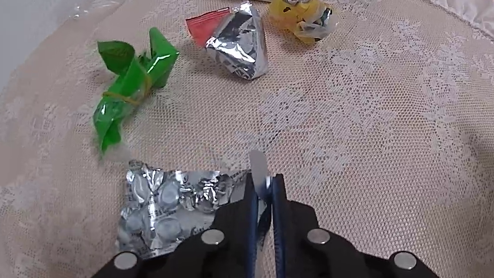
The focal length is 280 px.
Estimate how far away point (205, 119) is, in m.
0.185
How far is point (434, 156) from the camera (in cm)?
16.2
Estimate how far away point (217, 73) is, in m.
0.207
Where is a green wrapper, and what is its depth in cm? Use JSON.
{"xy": [142, 72], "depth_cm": 15.6}
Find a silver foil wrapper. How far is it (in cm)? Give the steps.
Pixel: (236, 44)
Edges: (221, 21), (267, 58)
Size in pixels = sqrt((267 - 221)**2 + (58 - 21)**2) = 59 px
True size ~ 4.3 cm
Depth = focal length * true size / size in pixels = 280 * 4.3 / 59 = 20.4 cm
